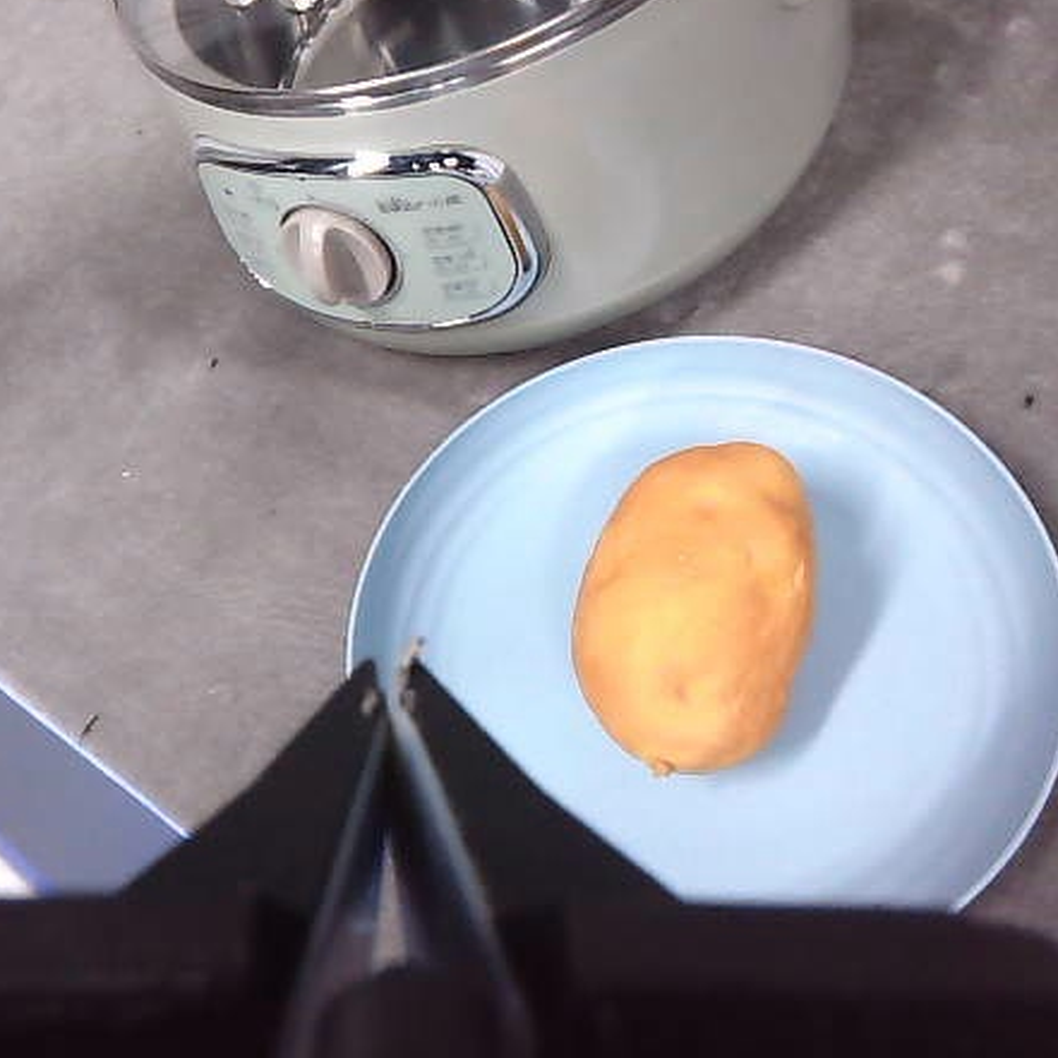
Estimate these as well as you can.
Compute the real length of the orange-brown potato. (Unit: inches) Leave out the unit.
3.5
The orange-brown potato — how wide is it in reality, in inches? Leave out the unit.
2.5
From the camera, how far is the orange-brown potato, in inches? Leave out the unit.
10.9
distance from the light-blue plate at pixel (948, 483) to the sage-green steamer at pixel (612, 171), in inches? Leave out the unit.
5.3
